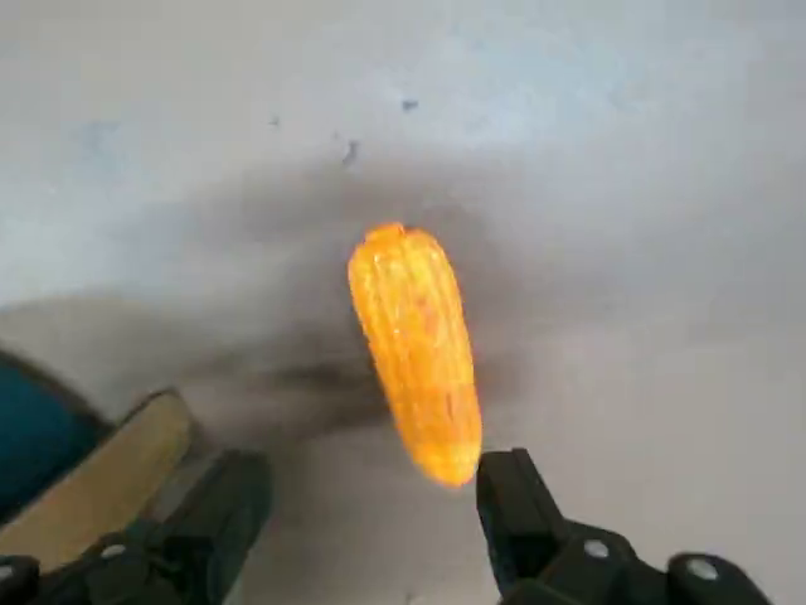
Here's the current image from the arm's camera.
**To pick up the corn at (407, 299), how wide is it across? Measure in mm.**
44mm

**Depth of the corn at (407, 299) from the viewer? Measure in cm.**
20.2cm

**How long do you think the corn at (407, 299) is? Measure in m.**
0.128m

